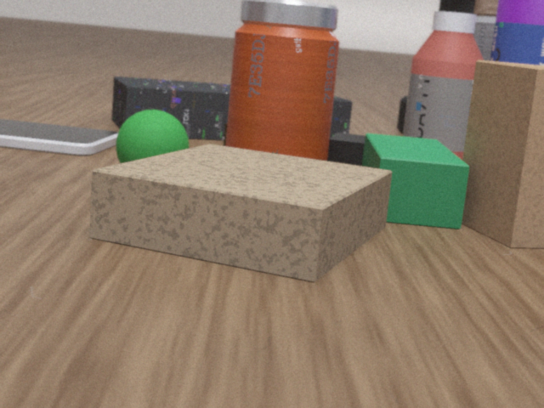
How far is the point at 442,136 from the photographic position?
1.979ft

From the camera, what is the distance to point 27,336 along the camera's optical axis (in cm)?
23.8

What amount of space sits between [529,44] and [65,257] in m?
0.400

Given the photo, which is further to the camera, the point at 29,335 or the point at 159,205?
the point at 159,205

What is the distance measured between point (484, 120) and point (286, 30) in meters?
0.128

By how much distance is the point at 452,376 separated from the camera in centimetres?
23.7

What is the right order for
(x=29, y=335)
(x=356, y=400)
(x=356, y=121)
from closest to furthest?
(x=356, y=400) < (x=29, y=335) < (x=356, y=121)

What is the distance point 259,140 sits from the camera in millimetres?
491

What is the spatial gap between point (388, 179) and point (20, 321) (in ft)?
0.671

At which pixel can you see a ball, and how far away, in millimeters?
(150, 136), 449 millimeters

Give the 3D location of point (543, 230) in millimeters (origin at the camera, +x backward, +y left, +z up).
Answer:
(-397, -126, -12)

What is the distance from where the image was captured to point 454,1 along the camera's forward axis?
2.566 feet

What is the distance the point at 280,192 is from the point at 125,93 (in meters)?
0.342

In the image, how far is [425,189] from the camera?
42.0 cm

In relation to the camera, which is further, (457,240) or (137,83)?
(137,83)

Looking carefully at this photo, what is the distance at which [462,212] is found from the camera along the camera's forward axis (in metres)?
0.422

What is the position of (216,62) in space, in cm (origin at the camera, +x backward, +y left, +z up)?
(-188.3, 12.3, 31.2)

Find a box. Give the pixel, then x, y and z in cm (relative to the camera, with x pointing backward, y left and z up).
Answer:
(241, 208), at (-31.8, 1.1, -0.2)

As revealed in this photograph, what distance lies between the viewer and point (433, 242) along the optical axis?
393 millimetres
